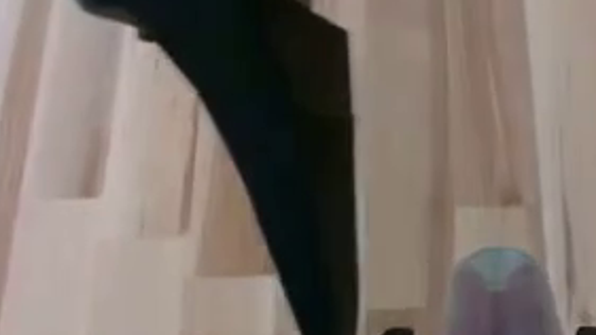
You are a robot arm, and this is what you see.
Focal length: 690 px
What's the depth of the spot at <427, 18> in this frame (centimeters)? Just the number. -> 38.4
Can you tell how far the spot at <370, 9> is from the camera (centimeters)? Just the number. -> 39.4
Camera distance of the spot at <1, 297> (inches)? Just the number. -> 14.5
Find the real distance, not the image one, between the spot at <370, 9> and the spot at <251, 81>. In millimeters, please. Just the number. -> 294
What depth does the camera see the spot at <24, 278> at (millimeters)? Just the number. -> 370
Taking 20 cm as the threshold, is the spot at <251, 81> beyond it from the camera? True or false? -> False.
